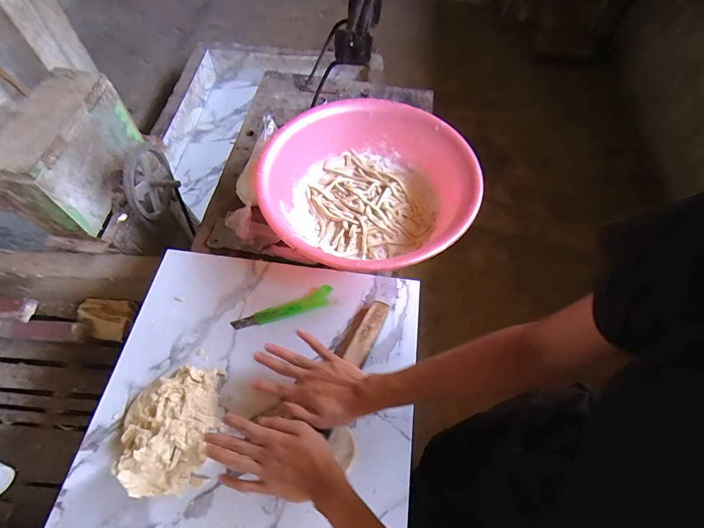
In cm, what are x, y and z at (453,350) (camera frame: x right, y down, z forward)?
(13.1, 11.2, 46.7)

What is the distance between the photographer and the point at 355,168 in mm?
852

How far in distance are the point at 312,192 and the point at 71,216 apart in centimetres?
57.0

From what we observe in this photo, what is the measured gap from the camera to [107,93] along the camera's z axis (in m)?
0.919

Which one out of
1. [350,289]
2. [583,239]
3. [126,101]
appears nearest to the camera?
[350,289]

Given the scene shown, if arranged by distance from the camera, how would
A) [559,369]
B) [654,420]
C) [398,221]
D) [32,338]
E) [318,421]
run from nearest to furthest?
1. [654,420]
2. [559,369]
3. [318,421]
4. [398,221]
5. [32,338]

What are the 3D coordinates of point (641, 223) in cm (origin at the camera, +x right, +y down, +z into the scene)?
(23.3, -3.3, 29.0)

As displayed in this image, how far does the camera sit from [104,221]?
947 mm

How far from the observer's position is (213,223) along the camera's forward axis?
0.752 m

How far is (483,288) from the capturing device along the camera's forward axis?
1643 millimetres

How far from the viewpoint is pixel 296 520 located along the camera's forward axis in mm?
504

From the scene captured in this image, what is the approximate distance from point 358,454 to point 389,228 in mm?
426

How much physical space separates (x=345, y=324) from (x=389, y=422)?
0.603 feet

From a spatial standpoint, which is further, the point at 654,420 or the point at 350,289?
the point at 350,289

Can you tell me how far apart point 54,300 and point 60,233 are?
0.274 m

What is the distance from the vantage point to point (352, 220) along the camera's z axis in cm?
75.4

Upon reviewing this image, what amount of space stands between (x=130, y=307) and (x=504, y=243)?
1.579 meters

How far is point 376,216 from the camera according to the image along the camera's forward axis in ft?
2.492

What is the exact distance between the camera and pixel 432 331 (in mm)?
1536

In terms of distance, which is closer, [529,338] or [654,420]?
[654,420]

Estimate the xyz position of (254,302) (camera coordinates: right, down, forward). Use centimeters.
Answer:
(-17.9, 7.1, 66.6)

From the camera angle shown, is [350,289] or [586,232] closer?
[350,289]

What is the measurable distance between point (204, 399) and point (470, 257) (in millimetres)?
1401
